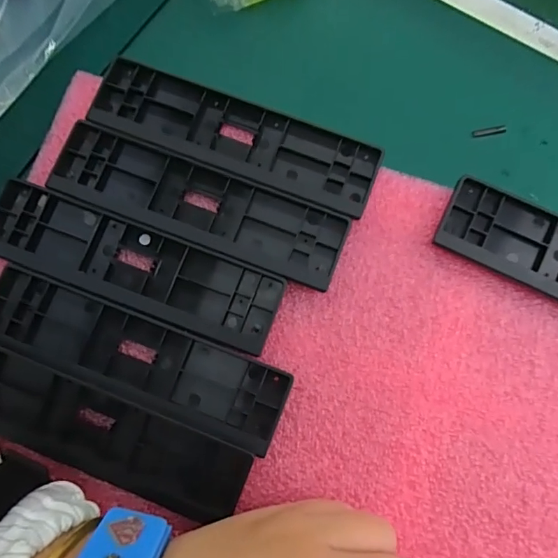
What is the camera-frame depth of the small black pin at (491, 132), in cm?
27.1
